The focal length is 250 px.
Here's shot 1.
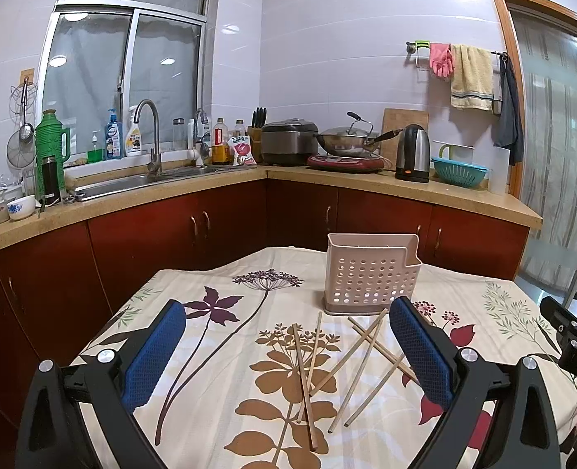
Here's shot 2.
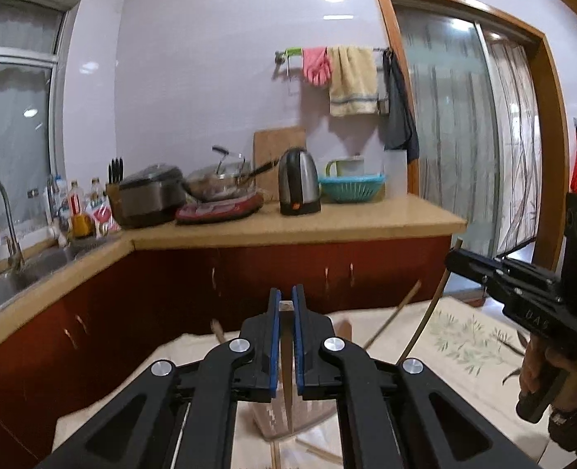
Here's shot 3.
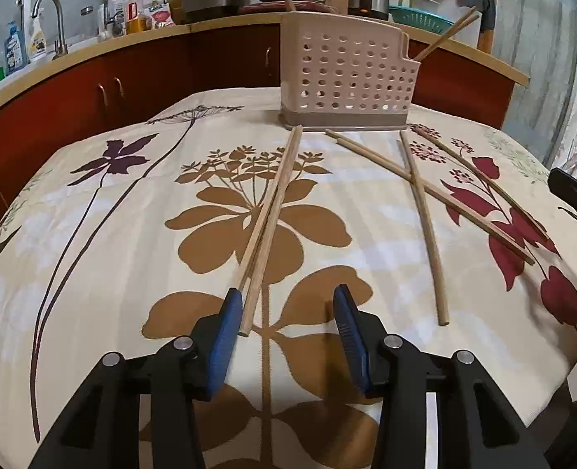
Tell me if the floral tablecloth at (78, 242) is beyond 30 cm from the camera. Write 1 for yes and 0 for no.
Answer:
0
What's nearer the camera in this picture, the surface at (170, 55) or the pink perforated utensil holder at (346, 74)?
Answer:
the pink perforated utensil holder at (346, 74)
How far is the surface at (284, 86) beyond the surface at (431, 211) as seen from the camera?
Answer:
approximately 7.6 cm
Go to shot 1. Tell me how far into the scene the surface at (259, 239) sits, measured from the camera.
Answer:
approximately 118.8 cm
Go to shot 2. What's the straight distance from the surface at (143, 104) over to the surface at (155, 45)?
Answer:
approximately 41.3 cm
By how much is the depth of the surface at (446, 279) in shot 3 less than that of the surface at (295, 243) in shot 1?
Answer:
100.7 cm
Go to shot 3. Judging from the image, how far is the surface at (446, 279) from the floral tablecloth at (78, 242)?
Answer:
approximately 28.2 cm
